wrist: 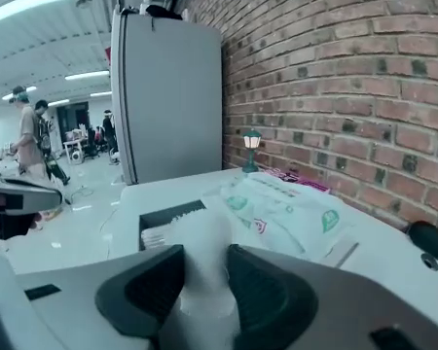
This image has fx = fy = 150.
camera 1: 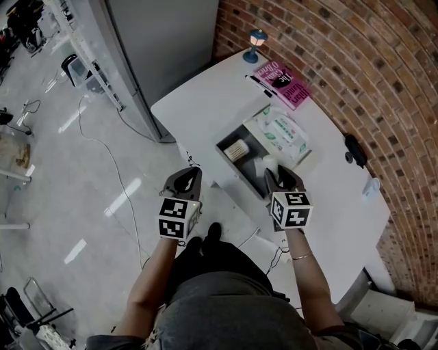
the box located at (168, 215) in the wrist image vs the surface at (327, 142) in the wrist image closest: box located at (168, 215) in the wrist image
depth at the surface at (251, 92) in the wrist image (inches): 26
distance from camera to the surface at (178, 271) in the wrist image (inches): 4
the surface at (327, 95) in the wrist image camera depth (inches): 15
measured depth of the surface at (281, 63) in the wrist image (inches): 19
